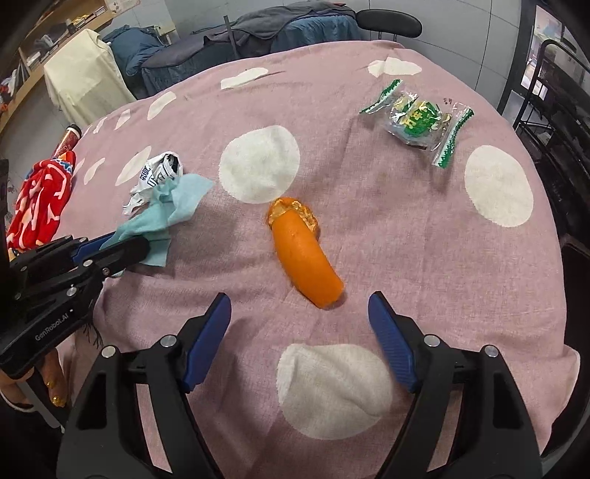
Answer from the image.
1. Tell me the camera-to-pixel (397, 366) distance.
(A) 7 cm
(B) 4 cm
(A) 7 cm
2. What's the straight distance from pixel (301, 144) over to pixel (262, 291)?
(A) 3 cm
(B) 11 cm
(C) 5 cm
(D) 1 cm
(B) 11 cm
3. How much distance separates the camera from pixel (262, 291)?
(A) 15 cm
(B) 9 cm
(A) 15 cm
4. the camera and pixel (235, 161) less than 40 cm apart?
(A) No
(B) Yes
(B) Yes
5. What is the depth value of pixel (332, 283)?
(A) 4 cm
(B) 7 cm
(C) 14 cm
(C) 14 cm
